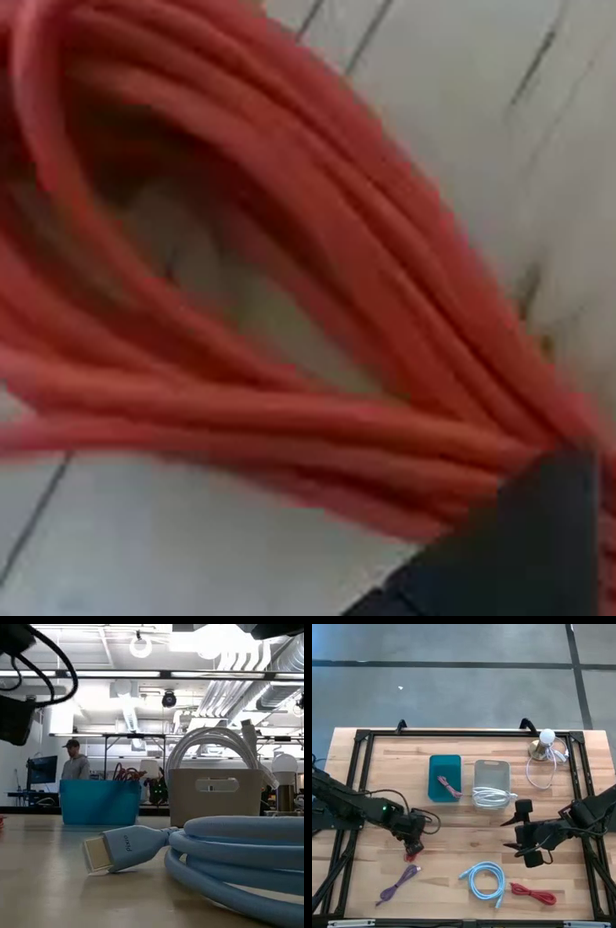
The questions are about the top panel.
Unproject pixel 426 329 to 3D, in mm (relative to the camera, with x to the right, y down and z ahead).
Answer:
(11, 2, 110)

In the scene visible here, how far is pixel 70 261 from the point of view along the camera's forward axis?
4.29 inches

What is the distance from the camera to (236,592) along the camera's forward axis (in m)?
0.12

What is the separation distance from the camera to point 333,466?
0.360ft

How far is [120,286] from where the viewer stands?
0.11m

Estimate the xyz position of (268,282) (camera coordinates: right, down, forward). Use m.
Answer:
(-0.003, -0.002, 0.115)

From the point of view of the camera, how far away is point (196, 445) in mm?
108

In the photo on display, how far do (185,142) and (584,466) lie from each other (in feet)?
0.15

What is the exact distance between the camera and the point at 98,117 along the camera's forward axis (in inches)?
4.25

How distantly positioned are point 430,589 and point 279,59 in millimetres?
51

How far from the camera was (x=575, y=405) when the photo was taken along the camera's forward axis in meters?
0.11

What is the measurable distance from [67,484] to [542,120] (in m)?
0.06

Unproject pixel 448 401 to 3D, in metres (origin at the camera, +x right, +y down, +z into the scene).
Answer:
(0.013, 0.009, 0.111)

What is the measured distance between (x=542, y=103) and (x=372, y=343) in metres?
0.03

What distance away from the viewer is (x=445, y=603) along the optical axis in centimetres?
7.3

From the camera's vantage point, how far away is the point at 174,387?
0.11 metres
